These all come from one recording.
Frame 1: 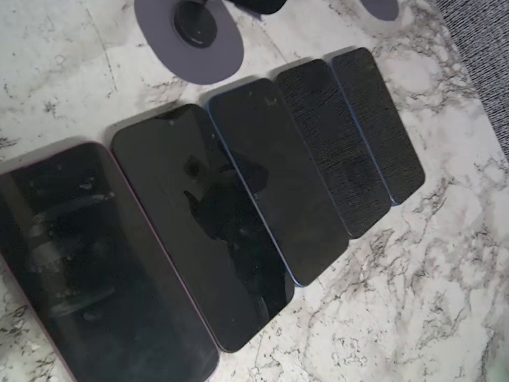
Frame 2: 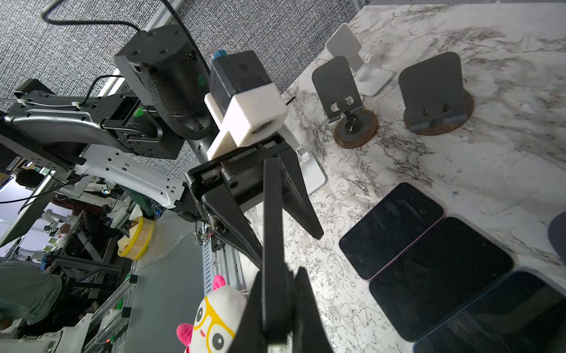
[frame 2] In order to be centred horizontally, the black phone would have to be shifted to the left.
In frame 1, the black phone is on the left.
